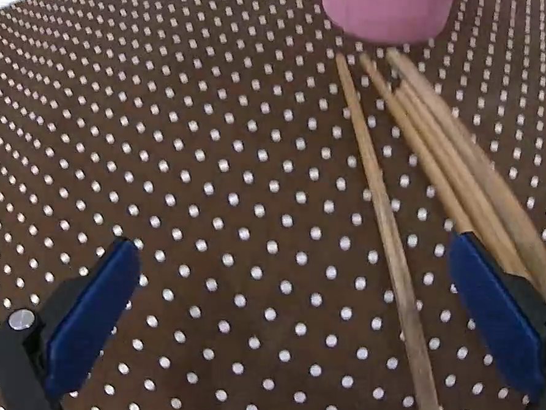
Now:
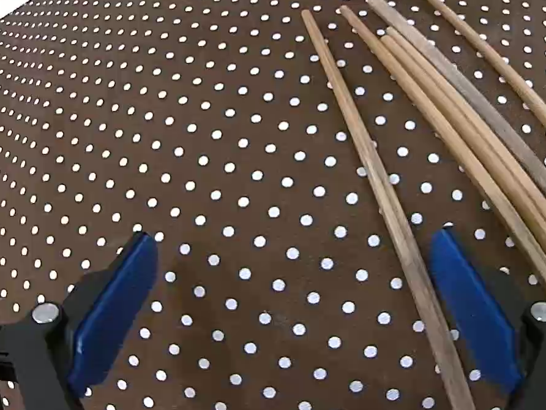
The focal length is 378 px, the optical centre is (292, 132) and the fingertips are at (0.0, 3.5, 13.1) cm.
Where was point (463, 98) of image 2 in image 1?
[463, 162]
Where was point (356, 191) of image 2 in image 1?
[349, 238]
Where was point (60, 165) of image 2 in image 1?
[63, 168]
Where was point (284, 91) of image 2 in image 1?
[291, 130]
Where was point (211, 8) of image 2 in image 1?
[227, 36]
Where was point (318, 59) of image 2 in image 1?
[326, 104]
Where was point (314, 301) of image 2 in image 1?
[301, 332]
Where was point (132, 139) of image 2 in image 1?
[138, 155]
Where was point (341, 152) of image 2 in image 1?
[339, 199]
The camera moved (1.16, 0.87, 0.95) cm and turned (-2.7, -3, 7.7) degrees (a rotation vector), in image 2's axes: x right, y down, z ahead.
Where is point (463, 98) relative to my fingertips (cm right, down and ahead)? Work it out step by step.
Same point in image 1: (463, 162)
Lens distortion: too large to triangulate
Depth by eye: about 14.3 cm
Right of the camera: about 7.0 cm
Down from the camera: about -1.4 cm
Offset = (right, down, depth) - fingertips = (7.0, -1.4, 14.3) - (0.0, 3.5, 13.1) = (7.0, -4.9, 1.2) cm
Between the fingers? no
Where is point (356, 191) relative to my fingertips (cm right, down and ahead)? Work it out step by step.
Same point in image 1: (349, 238)
Lens distortion: small
With the camera's turn undone = (349, 238) rotated by (2.7, 3, -7.7) degrees = (381, 210)
Parallax in x = 381 - 356 = 25 px
Pixels from centre = 381 - 292 = 89 px
Depth = (focal length * move right - pixels from centre * move ahead) / parallax = (378 * 1.16 - 89 * 0.95) / 25 = (438.48 - 84.55) / 25 = 353.93 / 25 = 14.2 cm
Right of the camera = (x - centre x) * depth / focal length = (356 - 292) * 14.2 / 378 = 2.4 cm
Down from the camera = (y - centre y) * depth / focal length = (191 - 132) * 14.2 / 378 = 2.2 cm
Offset = (right, down, depth) - fingertips = (2.4, 2.2, 14.2) - (0.0, 3.5, 13.1) = (2.4, -1.3, 1.1) cm
Between the fingers? maybe
